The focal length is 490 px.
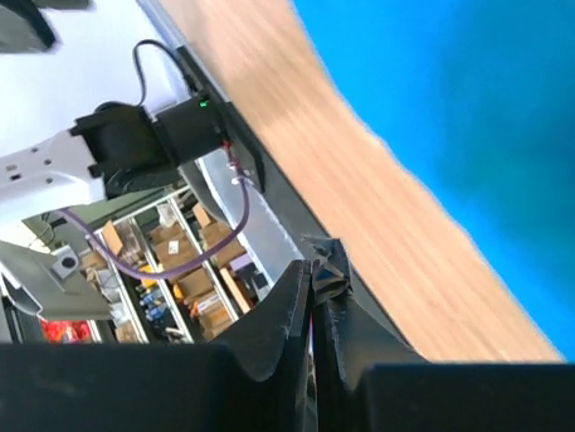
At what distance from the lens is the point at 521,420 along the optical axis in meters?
0.030

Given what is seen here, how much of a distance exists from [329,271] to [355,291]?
0.283 metres

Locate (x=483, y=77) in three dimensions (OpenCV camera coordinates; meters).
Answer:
(0.058, -0.041, 0.140)

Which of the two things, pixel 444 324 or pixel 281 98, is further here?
pixel 281 98

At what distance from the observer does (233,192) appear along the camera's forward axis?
0.778 meters

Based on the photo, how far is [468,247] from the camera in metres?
0.207

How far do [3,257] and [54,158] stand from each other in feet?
1.507

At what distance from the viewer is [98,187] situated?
1.587 feet

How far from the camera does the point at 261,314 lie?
0.319 ft

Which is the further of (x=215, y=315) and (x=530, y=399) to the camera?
(x=215, y=315)

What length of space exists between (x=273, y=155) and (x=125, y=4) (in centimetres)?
45.4

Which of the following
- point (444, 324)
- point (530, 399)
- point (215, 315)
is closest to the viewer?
point (530, 399)

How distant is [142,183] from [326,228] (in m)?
0.210

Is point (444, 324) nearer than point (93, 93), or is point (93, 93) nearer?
point (444, 324)

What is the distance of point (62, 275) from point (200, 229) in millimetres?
3173

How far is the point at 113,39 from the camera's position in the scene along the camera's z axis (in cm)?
77.1

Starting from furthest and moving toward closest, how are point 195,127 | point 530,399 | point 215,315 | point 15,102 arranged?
1. point 215,315
2. point 15,102
3. point 195,127
4. point 530,399

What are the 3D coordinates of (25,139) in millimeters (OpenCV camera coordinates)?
(-419, -124, 813)

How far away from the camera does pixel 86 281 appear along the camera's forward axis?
1.167 metres

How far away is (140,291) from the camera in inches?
167.79

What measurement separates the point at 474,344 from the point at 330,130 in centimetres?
14.3

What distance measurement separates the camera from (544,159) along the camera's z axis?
0.442ft

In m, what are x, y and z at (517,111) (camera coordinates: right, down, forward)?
(0.065, -0.030, 0.135)
